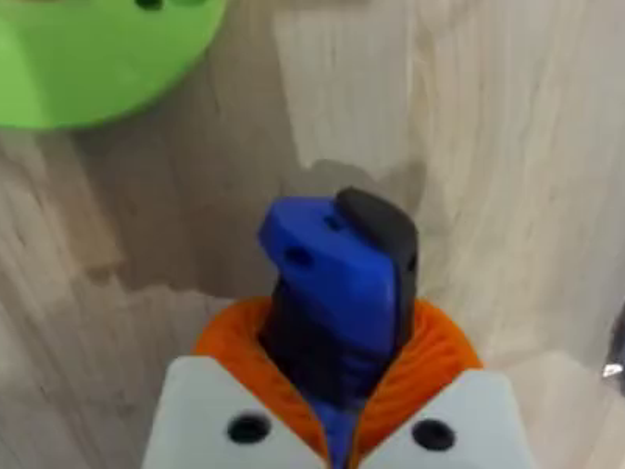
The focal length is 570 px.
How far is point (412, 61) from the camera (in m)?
0.176
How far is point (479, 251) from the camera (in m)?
0.238
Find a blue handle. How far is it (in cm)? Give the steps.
Position in the image: (338, 293)
Edges: (259, 335), (410, 335)
Apparent size = 410 - 259 = 151 px
Actual size ≈ 4.6 cm
Depth = focal length · actual size / apparent size = 570 · 4.6 / 151 = 17.4 cm
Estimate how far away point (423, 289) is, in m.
0.240
